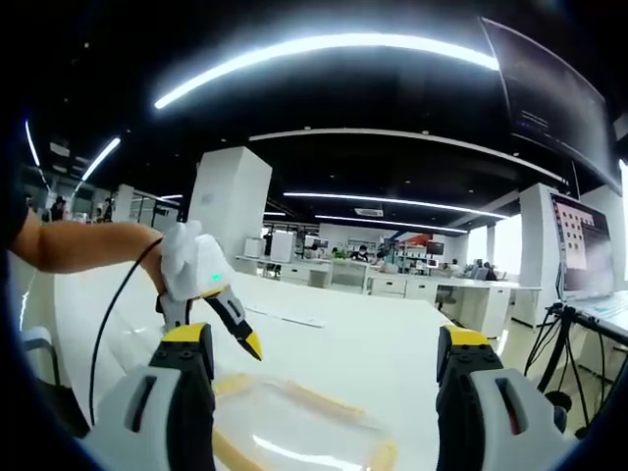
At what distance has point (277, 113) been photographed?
2.36m

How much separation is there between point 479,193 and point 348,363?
4.86m

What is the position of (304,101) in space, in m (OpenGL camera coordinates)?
(-0.253, 1.679, -2.118)

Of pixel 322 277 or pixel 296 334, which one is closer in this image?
pixel 296 334

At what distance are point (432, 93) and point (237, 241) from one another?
11.177 feet

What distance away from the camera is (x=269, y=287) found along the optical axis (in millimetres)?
997

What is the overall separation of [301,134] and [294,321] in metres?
2.88

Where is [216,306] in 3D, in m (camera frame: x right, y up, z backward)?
(-0.136, -0.084, -0.224)

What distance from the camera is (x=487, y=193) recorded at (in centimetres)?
349.3

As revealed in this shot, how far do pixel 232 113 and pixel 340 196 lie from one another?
316.6cm

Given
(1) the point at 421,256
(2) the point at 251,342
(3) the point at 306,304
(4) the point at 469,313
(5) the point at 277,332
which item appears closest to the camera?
(2) the point at 251,342

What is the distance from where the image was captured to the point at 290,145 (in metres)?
3.13

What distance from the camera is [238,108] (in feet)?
7.28

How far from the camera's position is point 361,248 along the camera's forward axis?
520.2cm

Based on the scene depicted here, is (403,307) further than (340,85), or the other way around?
(340,85)

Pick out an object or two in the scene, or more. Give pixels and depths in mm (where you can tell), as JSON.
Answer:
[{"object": "monitor", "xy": [589, 245]}, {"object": "bare forearm", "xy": [79, 245]}, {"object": "white pillar", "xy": [231, 200], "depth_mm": 2932}]

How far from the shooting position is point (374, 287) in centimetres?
234.2

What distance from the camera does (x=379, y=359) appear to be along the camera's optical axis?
1.192 ft
